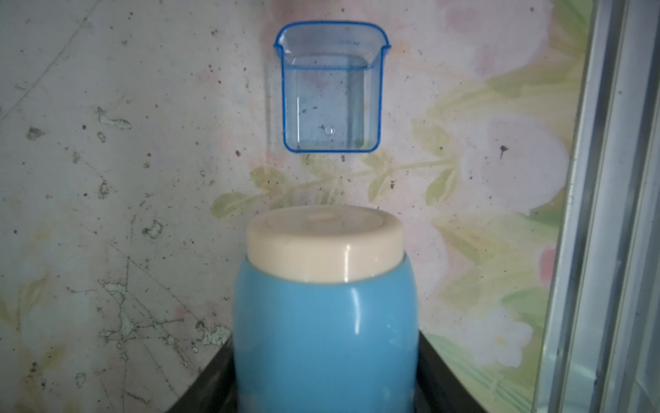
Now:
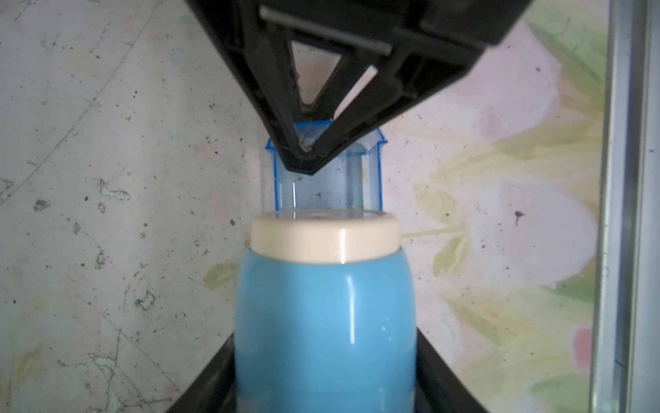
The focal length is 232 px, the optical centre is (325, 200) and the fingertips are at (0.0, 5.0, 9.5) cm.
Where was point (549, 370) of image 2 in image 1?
[517, 284]
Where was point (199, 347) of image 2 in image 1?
[208, 272]
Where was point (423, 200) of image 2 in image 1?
[420, 134]
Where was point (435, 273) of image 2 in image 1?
[427, 201]
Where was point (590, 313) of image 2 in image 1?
[555, 236]
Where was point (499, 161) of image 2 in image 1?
[490, 98]
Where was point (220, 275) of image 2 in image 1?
[226, 204]
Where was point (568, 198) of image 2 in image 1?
[547, 134]
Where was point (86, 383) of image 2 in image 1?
[98, 308]
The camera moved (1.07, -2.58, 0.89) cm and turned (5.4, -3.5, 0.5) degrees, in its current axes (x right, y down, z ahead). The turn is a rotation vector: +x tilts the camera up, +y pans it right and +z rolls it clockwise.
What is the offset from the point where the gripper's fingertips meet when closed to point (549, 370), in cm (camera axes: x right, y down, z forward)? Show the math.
In image 1: (517, 284)
Lens distortion: small, but non-square pixels can throw off triangulation
Estimated depth ≈ 13.4 cm
Right of the camera ≈ 13.0 cm
Down from the camera ≈ 9.2 cm
Offset = (right, down, depth) − fingertips = (13.0, 9.2, 13.4) − (0.0, 5.0, 9.5) = (13.0, 4.2, 3.9) cm
Between the fingers? no
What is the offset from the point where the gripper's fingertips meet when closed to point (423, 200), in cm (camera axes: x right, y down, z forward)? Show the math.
In image 1: (420, 134)
Lens distortion: small, but non-square pixels can throw off triangulation
Estimated depth ≈ 13.6 cm
Right of the camera = (x − centre x) × depth / focal length = (423 − 325) × 13.6 / 232 = 5.7 cm
Down from the camera = (y − centre y) × depth / focal length = (200 − 200) × 13.6 / 232 = 0.0 cm
Offset = (right, down, depth) − fingertips = (5.7, 0.0, 13.6) − (0.0, 5.0, 9.5) = (5.7, -5.0, 4.1) cm
Between the fingers? no
